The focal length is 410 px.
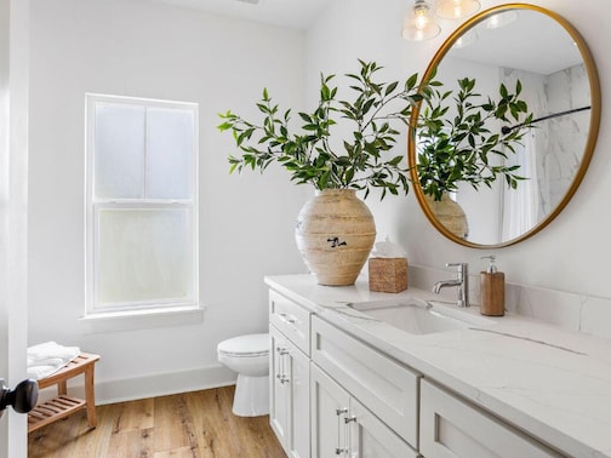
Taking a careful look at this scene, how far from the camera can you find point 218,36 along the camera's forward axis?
2.97m

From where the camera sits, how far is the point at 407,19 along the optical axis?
170cm

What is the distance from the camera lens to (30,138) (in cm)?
258

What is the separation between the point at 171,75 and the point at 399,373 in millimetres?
2583

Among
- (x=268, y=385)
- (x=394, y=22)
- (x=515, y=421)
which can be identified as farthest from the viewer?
(x=268, y=385)

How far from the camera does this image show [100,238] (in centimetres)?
278

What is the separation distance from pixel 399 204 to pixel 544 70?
35.9 inches

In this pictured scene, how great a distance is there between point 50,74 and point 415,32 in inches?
87.3

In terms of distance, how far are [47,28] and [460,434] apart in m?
3.06

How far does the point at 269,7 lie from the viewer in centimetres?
285

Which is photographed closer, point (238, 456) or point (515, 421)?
point (515, 421)

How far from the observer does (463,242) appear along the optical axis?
159 centimetres

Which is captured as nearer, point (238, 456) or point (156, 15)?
point (238, 456)

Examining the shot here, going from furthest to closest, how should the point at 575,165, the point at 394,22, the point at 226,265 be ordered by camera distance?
1. the point at 226,265
2. the point at 394,22
3. the point at 575,165

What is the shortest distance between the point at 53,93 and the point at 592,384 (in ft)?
9.85

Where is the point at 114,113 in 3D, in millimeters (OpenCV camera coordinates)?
(-1270, -772, 2798)

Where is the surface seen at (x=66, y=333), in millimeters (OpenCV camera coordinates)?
(-1499, 657, 2650)

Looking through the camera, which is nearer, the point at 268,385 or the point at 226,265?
the point at 268,385

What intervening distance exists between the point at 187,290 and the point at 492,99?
2.34 meters

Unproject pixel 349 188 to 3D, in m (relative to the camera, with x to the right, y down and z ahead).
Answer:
(0.22, -0.20, 2.00)

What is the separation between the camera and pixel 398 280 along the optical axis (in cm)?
171

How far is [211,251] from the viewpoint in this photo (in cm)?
297

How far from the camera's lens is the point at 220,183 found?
2986mm
